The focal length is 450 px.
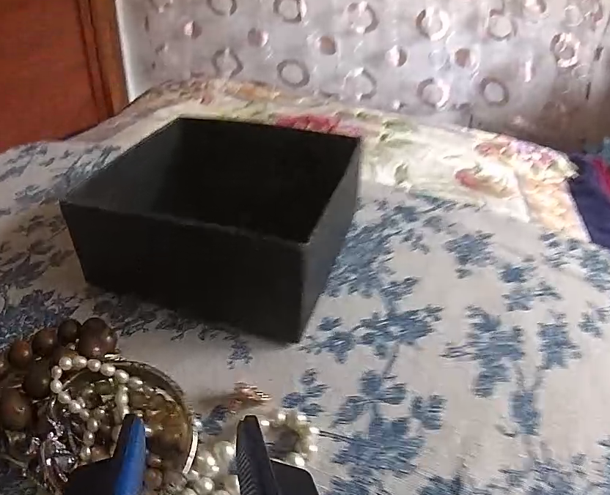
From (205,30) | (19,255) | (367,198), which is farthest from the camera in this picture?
(205,30)

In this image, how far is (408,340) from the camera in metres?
0.217

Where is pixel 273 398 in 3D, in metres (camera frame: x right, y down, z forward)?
(-0.012, 0.064, 0.184)

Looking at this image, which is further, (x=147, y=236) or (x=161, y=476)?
(x=147, y=236)

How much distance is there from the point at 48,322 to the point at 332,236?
0.513 ft

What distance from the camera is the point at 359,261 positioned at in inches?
10.48

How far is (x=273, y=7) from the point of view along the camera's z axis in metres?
1.918

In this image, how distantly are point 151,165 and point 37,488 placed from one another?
0.205m

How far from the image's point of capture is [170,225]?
0.187m

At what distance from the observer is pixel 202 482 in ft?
0.469

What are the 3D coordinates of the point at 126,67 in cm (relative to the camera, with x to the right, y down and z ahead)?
(-90.7, -102.1, 220.5)

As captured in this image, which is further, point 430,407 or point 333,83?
point 333,83

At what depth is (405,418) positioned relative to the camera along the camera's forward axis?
0.180 m

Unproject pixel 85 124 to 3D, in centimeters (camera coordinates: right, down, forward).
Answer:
(-65.5, -40.6, 125.6)

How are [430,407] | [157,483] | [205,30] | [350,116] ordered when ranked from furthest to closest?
1. [205,30]
2. [350,116]
3. [430,407]
4. [157,483]

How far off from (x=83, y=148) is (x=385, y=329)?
342 millimetres

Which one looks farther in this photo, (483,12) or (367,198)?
(483,12)

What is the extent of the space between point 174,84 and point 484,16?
1378 mm

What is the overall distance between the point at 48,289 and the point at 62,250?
0.040 m

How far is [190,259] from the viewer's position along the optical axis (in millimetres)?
195

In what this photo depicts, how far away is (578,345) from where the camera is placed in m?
0.223

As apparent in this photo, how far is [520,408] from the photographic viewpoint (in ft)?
0.612

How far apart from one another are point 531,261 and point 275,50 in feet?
6.597
